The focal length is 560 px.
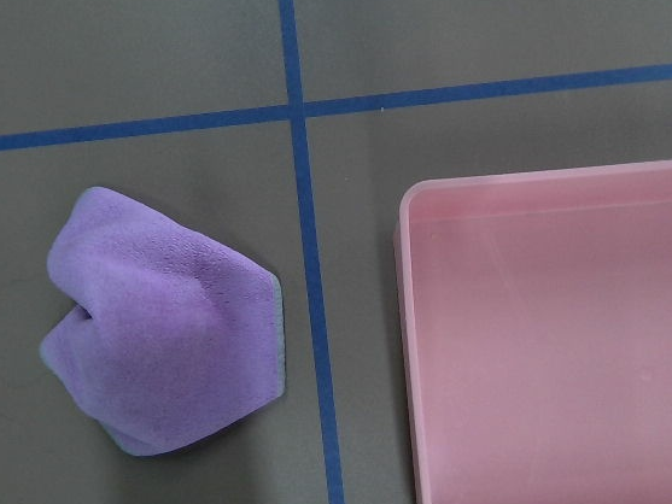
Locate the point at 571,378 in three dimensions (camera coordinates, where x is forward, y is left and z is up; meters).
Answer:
(0.364, -0.152, -0.082)

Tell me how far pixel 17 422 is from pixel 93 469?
0.195 feet

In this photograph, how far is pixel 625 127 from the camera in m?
0.377

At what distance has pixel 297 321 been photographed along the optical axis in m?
0.368

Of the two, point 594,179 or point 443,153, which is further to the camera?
point 443,153

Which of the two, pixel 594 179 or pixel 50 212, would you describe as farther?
pixel 50 212

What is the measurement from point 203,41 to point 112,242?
15.1cm

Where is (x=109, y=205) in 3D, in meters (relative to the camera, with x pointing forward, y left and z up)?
(0.343, 0.141, 0.029)

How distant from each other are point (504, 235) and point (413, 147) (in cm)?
8.3

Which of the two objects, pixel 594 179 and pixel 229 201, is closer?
pixel 594 179

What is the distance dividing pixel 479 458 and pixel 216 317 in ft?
0.629

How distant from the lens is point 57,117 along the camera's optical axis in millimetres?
367

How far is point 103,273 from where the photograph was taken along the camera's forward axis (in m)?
0.297

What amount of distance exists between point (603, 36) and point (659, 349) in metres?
0.209

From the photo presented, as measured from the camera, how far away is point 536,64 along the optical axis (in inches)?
14.85

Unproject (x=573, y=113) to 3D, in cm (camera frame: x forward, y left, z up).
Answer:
(37.6, -15.7, 9.2)

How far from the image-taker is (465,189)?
281mm

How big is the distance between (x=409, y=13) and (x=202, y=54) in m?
0.141

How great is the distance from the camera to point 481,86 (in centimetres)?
37.6

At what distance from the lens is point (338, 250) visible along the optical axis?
14.53 inches

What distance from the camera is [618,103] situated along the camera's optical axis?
37.7 cm
